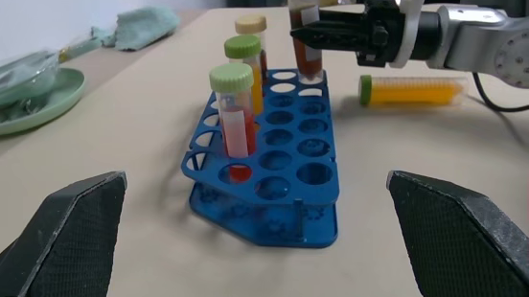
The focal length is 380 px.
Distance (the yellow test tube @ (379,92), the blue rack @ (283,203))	244 millimeters
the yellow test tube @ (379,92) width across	32 millimeters
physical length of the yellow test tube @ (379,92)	116 millimeters
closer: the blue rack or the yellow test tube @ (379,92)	the blue rack
